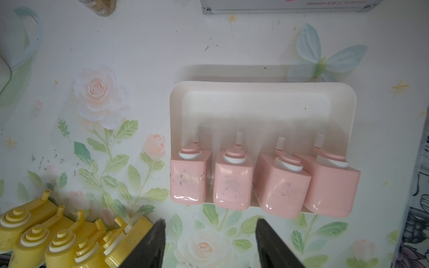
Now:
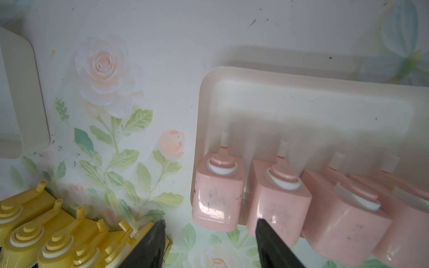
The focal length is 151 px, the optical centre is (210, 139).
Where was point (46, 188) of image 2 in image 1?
[50, 198]
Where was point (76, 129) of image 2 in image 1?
[75, 143]
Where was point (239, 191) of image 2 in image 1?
[202, 170]
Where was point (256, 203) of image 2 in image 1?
[215, 178]
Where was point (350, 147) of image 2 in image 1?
[291, 132]
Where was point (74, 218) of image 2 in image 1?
[75, 221]
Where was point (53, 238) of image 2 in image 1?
[58, 235]
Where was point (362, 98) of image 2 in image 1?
[292, 94]
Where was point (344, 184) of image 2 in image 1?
[280, 157]
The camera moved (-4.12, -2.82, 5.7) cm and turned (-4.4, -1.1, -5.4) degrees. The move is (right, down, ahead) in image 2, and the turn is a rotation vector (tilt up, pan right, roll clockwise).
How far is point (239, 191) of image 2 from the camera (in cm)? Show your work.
Match in image 1: (202, 170)
Lens distortion: small
Without the rotation = (202, 170) rotated by (4.4, 1.1, 5.4) degrees = (203, 157)
Disparity in x = 203 - 239 = -36 px
Pixels from centre = 203 - 210 = -7 px
Depth = (focal length * move right - pixels from centre * move ahead) / disparity = (151 * (-4.12) - (-7) * 5.7) / (-36) = (-622.12 - (-39.9)) / (-36) = -582.22 / (-36) = 16.2 cm
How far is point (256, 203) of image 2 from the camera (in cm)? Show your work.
Match in image 1: (215, 178)
Lens distortion: small, but non-square pixels can throw off triangulation
Depth ~ 15.8 cm
